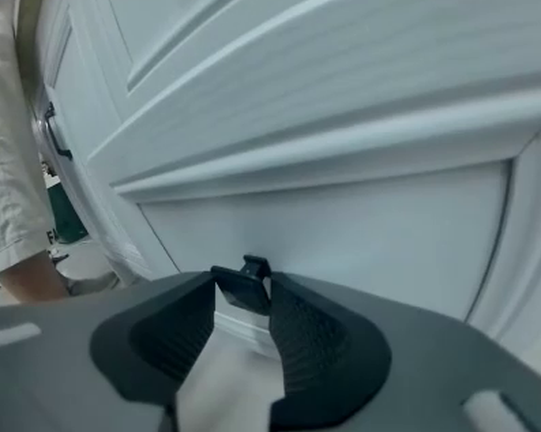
Relative to the camera, is the spot at (71, 132) farther off than the spot at (177, 19)? (yes/no)

yes

I'd like to know which is nearer the camera: the spot at (166, 82) or the spot at (70, 113).

the spot at (166, 82)

does the spot at (124, 11) exceed 60mm in distance from the camera
(yes/no)

yes

Guess how far the spot at (183, 59) is from the lens. (Unit: mm) Roughly is fine.

about 90mm

Kindly provide the distance between the spot at (183, 59) and the spot at (177, 19). (Unit: mm) Roughly is fine.

about 28mm

At what distance from the camera does the spot at (177, 48) appear? (Unit: mm) Roughly is fine.

about 87mm

